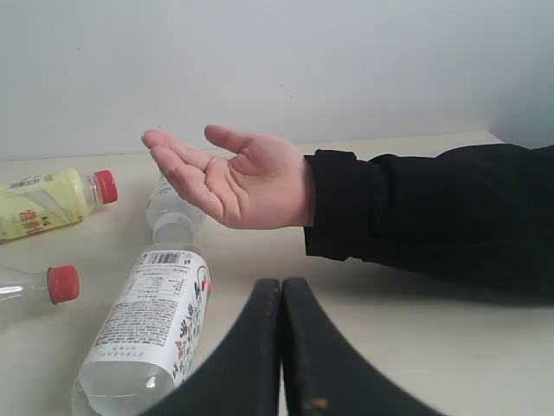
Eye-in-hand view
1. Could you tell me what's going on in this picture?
A person's arm in a black sleeve reaches over a pale table with an open, upturned hand, near several plastic bottles lying on their sides.
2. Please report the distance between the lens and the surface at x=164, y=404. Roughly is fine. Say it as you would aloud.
Sixty-four millimetres.
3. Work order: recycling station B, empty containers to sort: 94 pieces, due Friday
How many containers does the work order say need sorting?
94 pieces
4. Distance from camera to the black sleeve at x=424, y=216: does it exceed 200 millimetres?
Yes.
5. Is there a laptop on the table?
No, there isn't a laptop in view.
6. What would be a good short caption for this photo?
Open hand above bottles on a table
